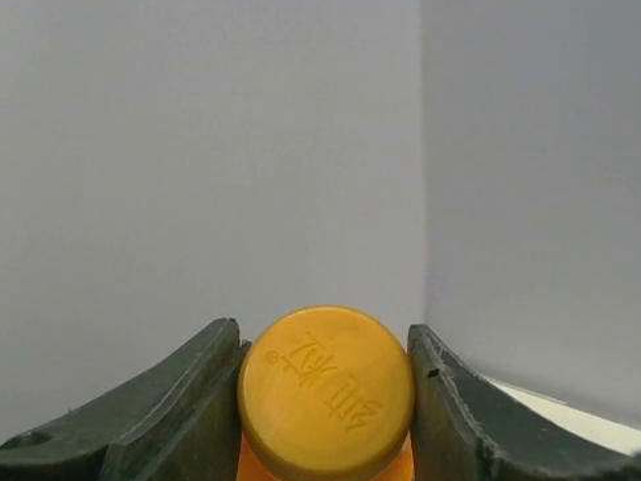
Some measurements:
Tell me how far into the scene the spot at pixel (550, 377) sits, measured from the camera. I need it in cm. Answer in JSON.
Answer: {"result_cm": 77.8}
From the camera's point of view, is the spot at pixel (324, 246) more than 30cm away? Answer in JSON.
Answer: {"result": true}
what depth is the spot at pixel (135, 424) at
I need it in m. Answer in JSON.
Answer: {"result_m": 0.081}
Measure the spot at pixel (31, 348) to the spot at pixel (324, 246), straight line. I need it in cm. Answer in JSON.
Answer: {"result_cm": 30.5}
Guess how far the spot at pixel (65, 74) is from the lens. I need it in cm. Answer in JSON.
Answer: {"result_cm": 31.9}
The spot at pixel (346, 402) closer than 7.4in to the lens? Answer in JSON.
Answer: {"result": true}
